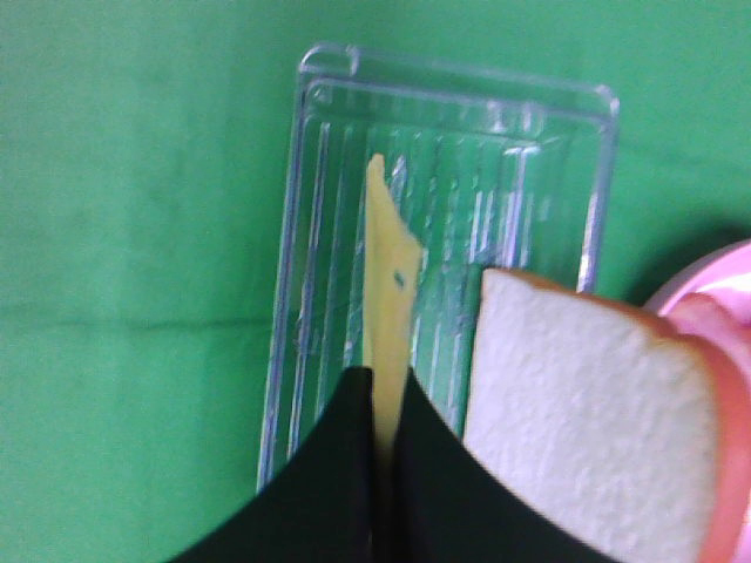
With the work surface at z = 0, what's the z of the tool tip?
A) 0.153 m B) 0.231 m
A)
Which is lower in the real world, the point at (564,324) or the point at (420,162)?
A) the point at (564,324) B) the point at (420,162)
B)
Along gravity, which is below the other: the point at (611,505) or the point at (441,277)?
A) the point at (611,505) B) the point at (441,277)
B)
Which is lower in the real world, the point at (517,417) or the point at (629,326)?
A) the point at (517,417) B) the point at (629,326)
A)
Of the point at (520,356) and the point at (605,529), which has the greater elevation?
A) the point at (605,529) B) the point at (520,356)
A)
